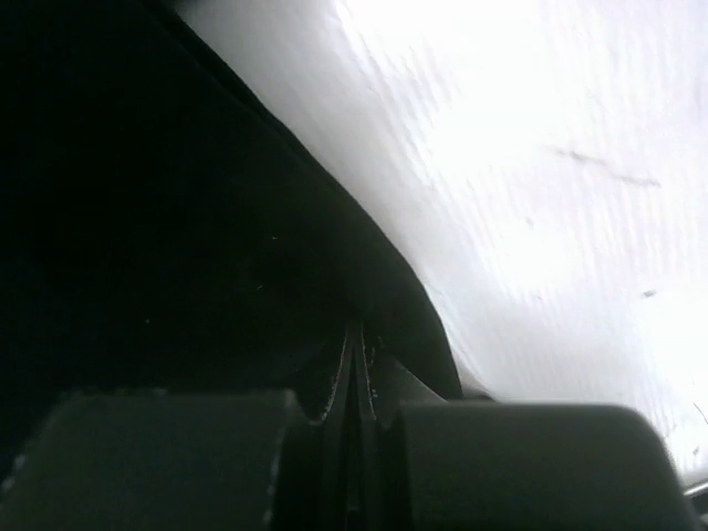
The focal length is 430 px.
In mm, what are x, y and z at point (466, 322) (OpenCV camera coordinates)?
(43, 20, 168)

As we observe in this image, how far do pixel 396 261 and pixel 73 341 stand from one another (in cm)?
11.5

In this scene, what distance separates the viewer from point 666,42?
121mm

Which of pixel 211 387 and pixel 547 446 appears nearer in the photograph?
pixel 547 446

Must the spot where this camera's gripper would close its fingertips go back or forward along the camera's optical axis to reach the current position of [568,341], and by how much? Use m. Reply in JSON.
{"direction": "forward", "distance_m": 0.034}

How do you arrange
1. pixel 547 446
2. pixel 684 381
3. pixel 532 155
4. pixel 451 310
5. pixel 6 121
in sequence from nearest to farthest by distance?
1. pixel 547 446
2. pixel 6 121
3. pixel 532 155
4. pixel 451 310
5. pixel 684 381

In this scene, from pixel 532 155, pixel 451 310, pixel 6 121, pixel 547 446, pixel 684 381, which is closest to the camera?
pixel 547 446

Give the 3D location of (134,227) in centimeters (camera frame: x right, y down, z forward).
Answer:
(-6.6, -1.3, 12.9)

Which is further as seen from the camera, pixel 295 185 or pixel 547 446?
pixel 295 185

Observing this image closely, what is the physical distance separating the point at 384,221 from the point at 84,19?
9.3cm

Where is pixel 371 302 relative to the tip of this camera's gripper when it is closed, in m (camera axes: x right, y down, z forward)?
(0.007, -0.007, 0.003)

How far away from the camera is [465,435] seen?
3.2cm

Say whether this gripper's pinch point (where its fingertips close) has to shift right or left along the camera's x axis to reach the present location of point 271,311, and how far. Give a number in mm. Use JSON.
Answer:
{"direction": "left", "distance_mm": 28}

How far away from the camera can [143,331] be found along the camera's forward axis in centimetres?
15.0

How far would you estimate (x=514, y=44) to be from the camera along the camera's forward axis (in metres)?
0.12

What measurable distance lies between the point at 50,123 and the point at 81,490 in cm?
11.3

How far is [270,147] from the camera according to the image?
121 mm

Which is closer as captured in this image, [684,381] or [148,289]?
[148,289]

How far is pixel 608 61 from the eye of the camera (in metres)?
0.12

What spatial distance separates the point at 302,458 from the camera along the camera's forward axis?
0.150 ft

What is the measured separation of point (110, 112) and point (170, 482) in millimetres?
110

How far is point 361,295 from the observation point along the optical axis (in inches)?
5.94

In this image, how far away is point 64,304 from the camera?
0.461 ft

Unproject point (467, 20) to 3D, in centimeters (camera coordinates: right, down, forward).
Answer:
(2.9, -6.5, 11.0)

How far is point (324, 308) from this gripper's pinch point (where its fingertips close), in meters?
0.01

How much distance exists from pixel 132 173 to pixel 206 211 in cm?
2.2

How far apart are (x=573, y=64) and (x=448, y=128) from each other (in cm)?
3.9
